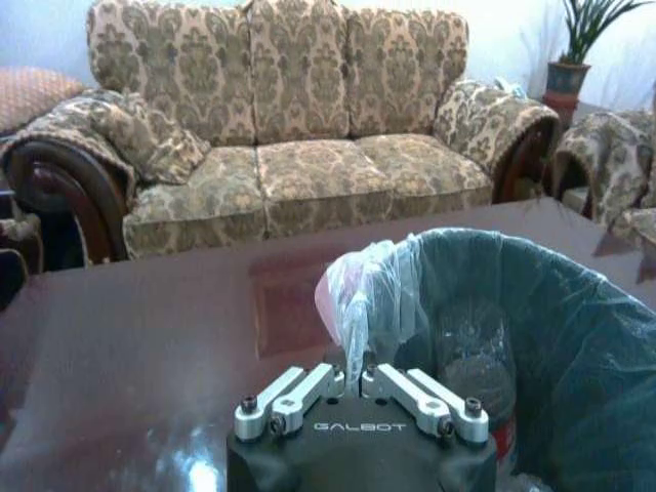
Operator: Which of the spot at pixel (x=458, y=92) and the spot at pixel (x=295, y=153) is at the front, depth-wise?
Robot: The spot at pixel (x=295, y=153).
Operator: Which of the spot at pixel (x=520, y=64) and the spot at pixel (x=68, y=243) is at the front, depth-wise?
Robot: The spot at pixel (x=68, y=243).
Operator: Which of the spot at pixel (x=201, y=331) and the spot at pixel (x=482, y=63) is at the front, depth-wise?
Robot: The spot at pixel (x=201, y=331).
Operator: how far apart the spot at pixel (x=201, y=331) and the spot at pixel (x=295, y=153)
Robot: 1.06 m.
